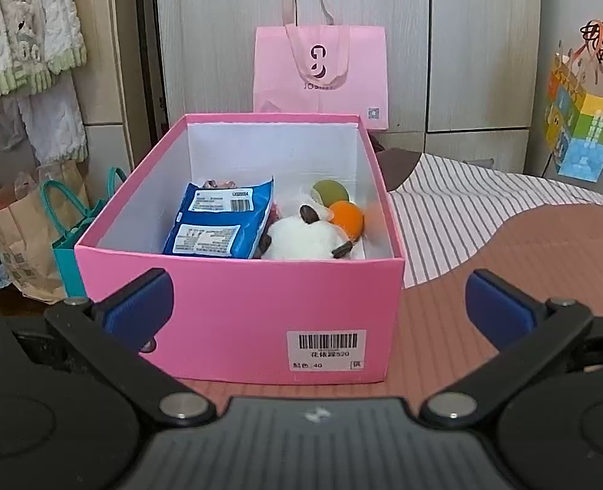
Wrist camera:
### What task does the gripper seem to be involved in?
It seems to be picking items out of a pink box or placing items into it.

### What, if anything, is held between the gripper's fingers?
The gripper isn't holding anything.

### delta depth the pink tote bag at 319,76 vs the white plush toy at 304,239?
It's 55.0 cm farther away.

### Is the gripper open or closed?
Open

### Where along the depth axis is the cloth-covered table at 586,254, counting from the camera?
It's roughly 38.2 cm from the lens.

### I want to know how far the pink open box at 249,309 is from the camera.
24.2 cm from the camera.

